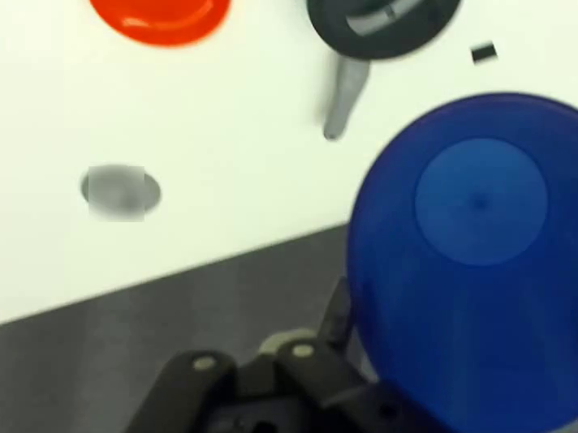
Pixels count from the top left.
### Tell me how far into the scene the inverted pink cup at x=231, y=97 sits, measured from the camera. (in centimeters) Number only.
not in frame

### Give a pixel on the blue cup, and its distance along the optical axis in centimeters.
x=493, y=299, 14.6 cm

